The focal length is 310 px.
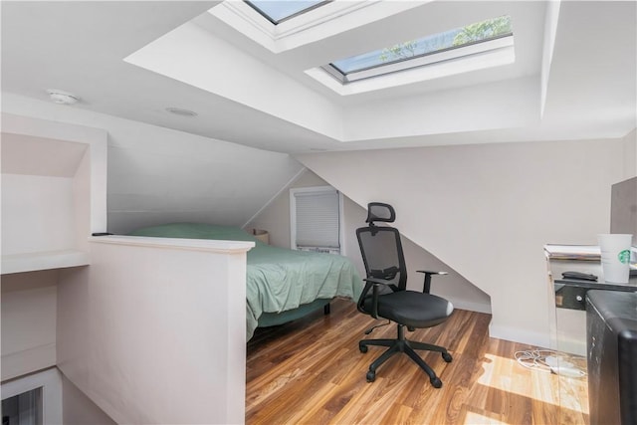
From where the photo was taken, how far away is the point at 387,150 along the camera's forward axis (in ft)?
10.6

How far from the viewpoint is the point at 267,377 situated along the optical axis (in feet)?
7.50

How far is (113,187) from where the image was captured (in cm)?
290

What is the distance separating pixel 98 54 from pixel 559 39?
177cm

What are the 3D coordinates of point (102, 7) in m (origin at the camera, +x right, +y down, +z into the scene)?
(-0.71, -0.68, 1.01)

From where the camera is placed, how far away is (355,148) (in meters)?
3.28

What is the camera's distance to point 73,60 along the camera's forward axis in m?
1.38

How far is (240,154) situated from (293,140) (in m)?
0.81

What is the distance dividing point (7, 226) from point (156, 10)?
2.21 m

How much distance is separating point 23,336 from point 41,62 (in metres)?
2.23

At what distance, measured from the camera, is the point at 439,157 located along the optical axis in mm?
2982

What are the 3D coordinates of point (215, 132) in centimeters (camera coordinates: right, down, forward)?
(-91, -70, 270)

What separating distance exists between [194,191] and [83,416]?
2.25 metres

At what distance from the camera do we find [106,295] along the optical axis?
2.07 meters

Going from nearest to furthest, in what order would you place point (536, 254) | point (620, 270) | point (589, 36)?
point (589, 36) < point (620, 270) < point (536, 254)

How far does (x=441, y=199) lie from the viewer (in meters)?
3.07

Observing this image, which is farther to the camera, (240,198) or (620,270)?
(240,198)

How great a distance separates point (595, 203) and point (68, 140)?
4.00 meters

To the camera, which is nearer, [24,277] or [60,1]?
[60,1]

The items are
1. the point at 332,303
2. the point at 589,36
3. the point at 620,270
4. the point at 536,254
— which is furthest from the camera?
the point at 332,303

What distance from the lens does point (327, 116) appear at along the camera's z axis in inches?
105

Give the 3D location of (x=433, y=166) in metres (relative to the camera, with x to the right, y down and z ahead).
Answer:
(1.14, -0.45, 3.04)

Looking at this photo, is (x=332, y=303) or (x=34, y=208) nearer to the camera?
(x=34, y=208)
